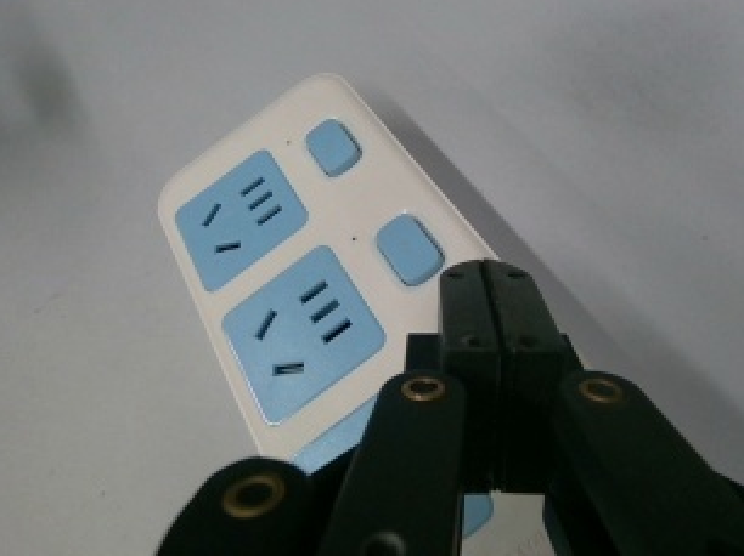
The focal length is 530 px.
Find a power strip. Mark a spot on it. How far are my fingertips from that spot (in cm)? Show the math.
Where the fingertips would meet: pixel (469, 295), depth ≈ 11.2 cm
Power strip: pixel (314, 227), depth ≈ 13.9 cm
Ahead = object depth - fingertip depth = 13.9 - 11.2 = 2.7 cm
Right of the fingertips ≈ -3.8 cm
Down from the fingertips ≈ -1.6 cm
Total distance = sqrt(ahead^2 + right^2 + down^2) = sqrt(2.7^2 + (-3.8)^2 + (-1.6)^2) = 4.9 cm
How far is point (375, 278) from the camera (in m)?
0.13
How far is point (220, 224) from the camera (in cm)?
14.9
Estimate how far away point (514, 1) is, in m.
0.19
